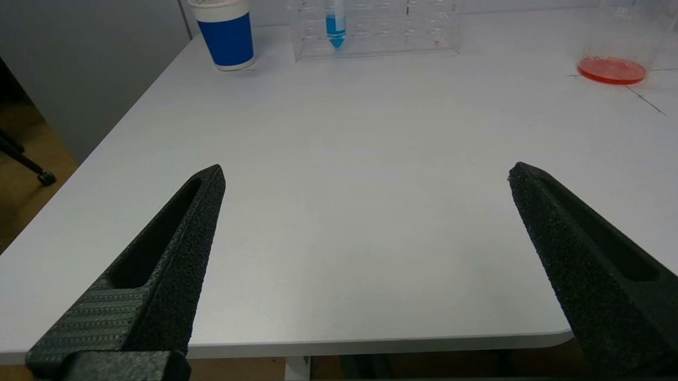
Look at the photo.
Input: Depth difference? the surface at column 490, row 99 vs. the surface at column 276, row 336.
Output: Just about 18 cm.
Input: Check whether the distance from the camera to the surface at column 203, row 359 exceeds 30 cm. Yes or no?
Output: No
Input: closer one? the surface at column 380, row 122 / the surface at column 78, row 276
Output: Closer: the surface at column 78, row 276
